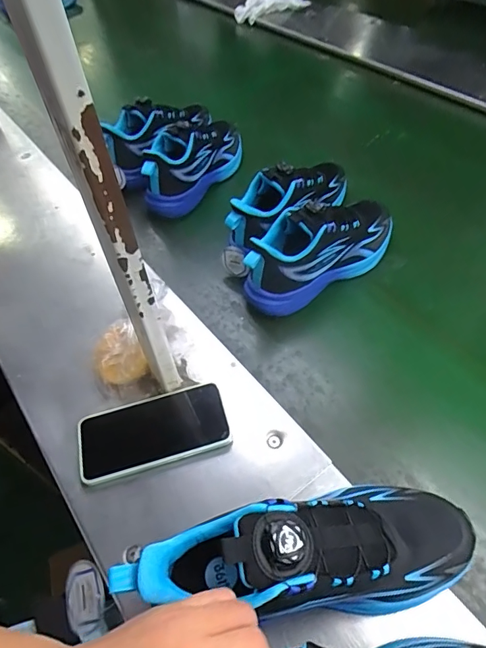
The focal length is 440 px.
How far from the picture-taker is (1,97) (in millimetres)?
1083

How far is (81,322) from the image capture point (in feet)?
1.995

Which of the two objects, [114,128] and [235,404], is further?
[114,128]

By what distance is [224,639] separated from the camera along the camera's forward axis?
0.788 feet

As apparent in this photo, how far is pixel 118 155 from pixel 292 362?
491 mm

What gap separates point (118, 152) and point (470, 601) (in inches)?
30.67

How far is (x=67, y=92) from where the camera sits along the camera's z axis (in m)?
0.244

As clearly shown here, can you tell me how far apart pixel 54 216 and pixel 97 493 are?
0.507 meters

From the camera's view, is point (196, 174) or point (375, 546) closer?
point (375, 546)

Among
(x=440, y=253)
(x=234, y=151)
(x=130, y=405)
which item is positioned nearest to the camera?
(x=130, y=405)

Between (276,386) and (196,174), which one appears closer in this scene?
(276,386)

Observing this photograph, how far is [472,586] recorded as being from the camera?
0.394m

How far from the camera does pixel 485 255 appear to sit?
62.6 centimetres

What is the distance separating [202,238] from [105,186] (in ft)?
1.450

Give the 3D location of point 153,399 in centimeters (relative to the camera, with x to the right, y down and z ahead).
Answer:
(-10.2, 8.6, 49.8)

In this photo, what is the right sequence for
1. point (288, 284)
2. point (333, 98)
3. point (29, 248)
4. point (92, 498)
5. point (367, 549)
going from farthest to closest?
point (333, 98)
point (29, 248)
point (288, 284)
point (92, 498)
point (367, 549)

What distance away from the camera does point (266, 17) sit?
1317mm

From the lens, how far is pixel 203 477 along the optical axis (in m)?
0.460

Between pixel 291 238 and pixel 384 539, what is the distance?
0.414m

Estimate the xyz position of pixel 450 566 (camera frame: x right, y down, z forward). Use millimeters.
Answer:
(163, 190, 345)

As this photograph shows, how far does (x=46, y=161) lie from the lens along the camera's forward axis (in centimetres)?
84.3

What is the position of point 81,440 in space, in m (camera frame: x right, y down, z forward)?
(-0.173, 0.125, 0.472)

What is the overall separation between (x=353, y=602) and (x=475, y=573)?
5.44 inches
